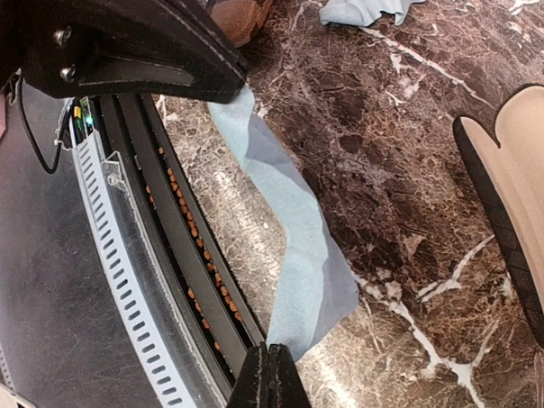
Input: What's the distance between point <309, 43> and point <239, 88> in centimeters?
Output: I get 19 centimeters.
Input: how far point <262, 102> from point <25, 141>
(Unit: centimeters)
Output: About 41 centimeters.
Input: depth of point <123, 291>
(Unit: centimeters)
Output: That's 26 centimeters.
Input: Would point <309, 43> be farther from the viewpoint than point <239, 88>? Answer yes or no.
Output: yes
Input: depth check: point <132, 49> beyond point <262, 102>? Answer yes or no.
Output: no
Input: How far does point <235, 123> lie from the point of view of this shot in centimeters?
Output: The camera is 11 centimeters from point <235, 123>.
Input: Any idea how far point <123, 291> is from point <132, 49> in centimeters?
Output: 23 centimeters or so.
